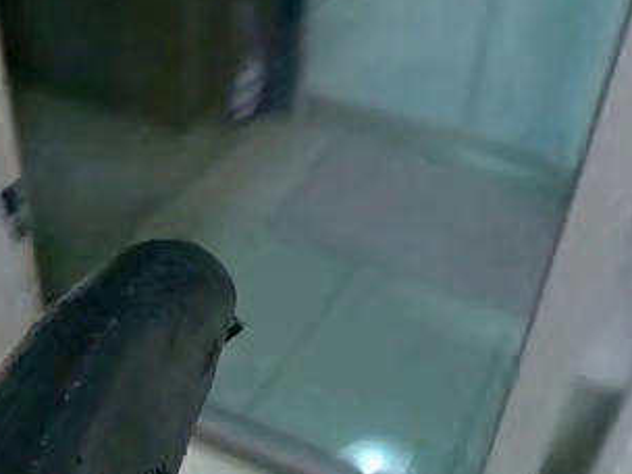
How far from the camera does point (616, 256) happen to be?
2.231ft

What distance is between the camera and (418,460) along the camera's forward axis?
0.96 m

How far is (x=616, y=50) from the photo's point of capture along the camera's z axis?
601mm

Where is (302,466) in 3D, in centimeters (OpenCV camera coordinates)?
(-1.4, 26.0, 96.9)

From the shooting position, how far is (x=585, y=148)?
2.188 feet

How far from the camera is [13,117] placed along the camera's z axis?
92.2cm

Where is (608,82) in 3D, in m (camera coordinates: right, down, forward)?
(0.220, -0.117, 0.617)

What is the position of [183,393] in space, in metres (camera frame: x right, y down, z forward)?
(-0.013, 0.016, 0.089)

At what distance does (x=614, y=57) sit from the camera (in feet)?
2.00

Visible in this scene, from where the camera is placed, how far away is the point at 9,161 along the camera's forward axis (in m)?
0.91

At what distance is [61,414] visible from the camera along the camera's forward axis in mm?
65

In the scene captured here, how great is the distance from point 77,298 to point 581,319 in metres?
0.70

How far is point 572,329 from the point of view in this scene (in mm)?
738
